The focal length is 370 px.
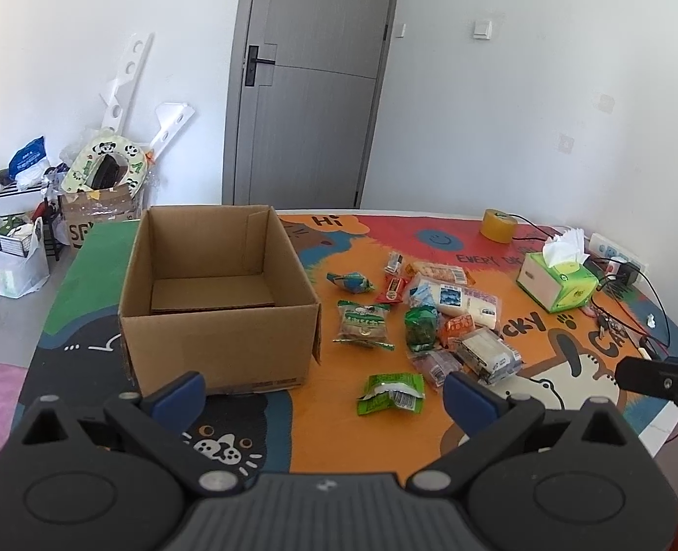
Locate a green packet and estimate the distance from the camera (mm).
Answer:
(391, 394), 303 mm

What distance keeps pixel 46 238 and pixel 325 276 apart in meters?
1.839

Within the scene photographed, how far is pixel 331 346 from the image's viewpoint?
0.379m

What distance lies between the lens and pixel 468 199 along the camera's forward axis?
136.9 centimetres

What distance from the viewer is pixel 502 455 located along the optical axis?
0.222 ft

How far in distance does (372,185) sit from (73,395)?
2029 millimetres

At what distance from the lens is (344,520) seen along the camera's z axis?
4.8 cm

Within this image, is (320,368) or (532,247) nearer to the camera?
(320,368)

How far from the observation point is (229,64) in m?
1.584

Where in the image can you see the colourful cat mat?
(330,401)

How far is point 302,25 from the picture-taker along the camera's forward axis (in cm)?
159.7

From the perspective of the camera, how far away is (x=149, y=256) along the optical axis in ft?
1.234

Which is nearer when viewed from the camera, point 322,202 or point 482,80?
point 482,80

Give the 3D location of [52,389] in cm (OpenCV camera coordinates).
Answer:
(-26.8, 10.5, 24.9)

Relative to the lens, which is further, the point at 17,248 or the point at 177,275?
the point at 17,248

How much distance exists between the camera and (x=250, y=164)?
1930 mm

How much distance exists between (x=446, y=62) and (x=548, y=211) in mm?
850

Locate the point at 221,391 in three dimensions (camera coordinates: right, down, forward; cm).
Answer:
(-10.0, 9.8, 28.6)

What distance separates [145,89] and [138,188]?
54.7cm
